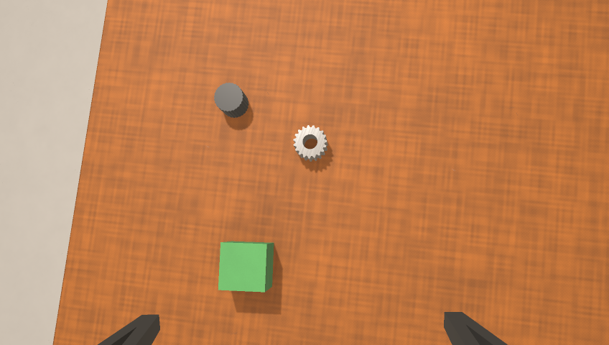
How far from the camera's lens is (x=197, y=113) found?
44.7 cm

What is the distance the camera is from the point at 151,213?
440mm

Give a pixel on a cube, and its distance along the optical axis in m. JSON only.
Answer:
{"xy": [245, 266], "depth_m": 0.389}

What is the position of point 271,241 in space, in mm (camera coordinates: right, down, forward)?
(-29, 60, 427)

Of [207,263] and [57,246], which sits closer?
[207,263]

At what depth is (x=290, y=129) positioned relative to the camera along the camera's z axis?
437 millimetres

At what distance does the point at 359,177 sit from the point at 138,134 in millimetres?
206

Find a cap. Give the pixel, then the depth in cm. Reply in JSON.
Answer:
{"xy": [231, 100], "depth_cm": 41.9}

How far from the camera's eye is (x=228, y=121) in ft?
1.454

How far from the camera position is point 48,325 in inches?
46.76

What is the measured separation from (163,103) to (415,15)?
244 millimetres

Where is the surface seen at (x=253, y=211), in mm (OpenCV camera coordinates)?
(-46, 35, 432)

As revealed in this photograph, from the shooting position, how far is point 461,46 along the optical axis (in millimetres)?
432

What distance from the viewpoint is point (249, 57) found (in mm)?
448

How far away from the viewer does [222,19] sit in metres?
0.455

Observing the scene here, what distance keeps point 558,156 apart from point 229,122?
28.7 centimetres

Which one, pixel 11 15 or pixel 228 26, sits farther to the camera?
pixel 11 15

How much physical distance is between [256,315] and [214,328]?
0.125 feet

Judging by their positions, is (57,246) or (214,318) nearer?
(214,318)

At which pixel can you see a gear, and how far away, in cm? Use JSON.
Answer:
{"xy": [308, 135], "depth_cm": 41.9}
